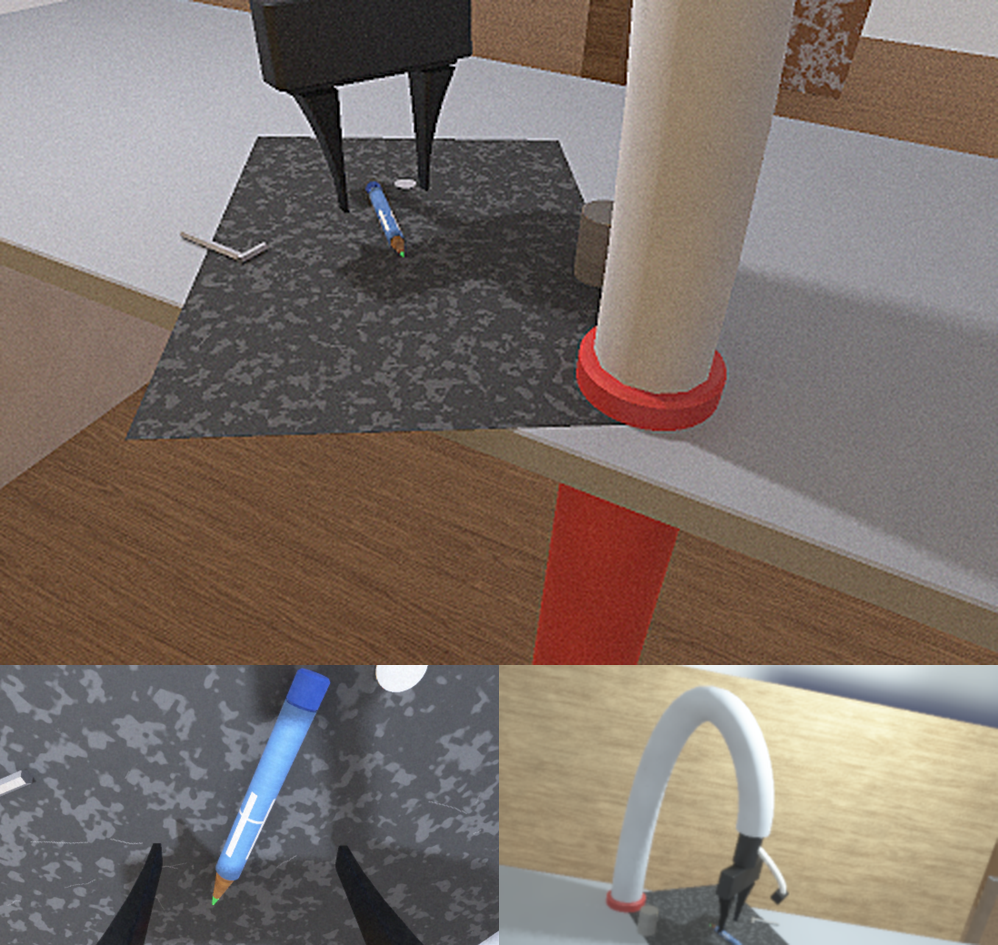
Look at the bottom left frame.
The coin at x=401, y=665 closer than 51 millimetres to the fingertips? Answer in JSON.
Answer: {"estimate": false}
